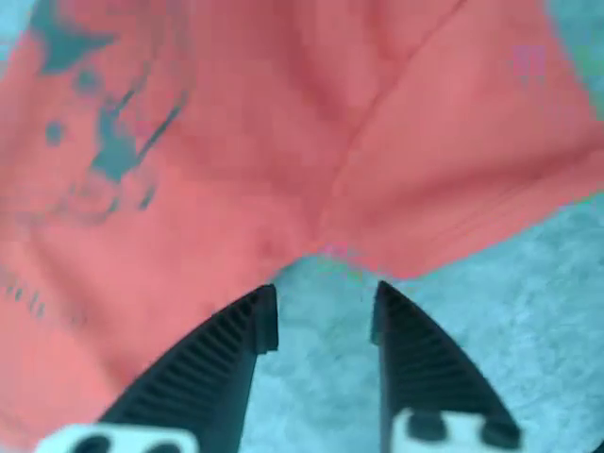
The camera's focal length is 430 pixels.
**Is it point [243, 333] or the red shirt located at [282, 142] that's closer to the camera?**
It's point [243, 333].

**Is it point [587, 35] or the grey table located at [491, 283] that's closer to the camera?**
It's point [587, 35].

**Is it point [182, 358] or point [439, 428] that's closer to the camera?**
It's point [439, 428].

